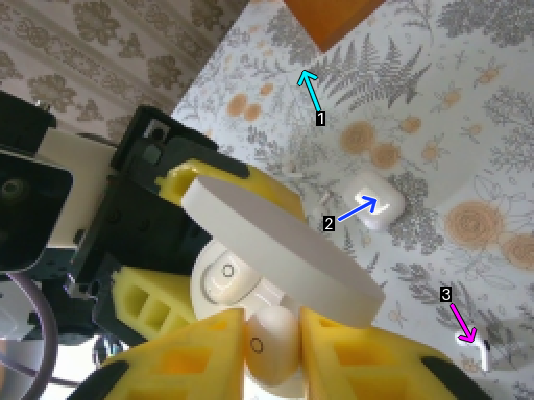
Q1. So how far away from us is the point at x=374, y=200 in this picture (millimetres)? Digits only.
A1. 309

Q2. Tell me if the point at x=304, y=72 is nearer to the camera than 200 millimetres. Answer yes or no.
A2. no

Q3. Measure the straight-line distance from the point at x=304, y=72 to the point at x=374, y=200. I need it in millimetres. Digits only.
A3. 225

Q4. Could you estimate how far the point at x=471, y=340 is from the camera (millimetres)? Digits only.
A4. 241

